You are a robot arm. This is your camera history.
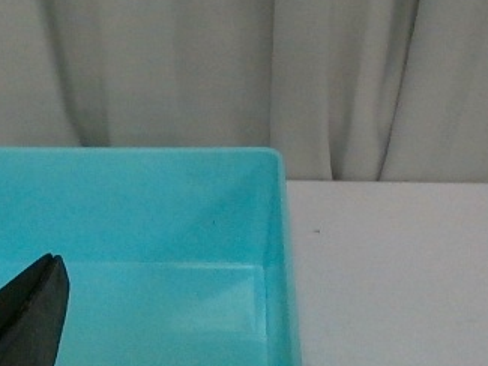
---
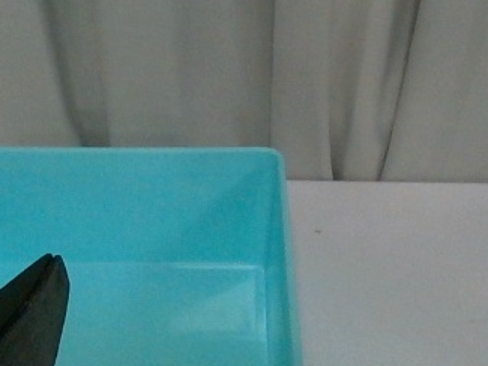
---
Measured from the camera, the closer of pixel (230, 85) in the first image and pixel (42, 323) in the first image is pixel (42, 323) in the first image.
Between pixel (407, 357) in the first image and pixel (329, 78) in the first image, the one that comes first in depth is pixel (407, 357) in the first image.
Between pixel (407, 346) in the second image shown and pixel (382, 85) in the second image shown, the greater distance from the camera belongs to pixel (382, 85) in the second image shown.
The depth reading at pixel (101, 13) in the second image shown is 45.5 cm.
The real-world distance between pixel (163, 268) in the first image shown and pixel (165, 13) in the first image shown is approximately 19.5 cm.
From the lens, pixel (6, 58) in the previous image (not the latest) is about 47.5 cm away.
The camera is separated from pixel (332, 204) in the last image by 52.8 cm.
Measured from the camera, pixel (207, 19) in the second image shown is 46.1 cm away.
